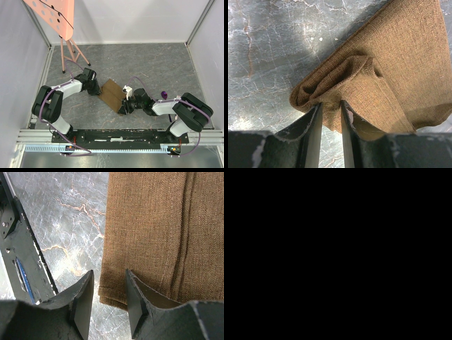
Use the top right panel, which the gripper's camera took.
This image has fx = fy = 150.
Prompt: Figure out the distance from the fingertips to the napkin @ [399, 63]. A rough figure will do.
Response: roughly 8 cm

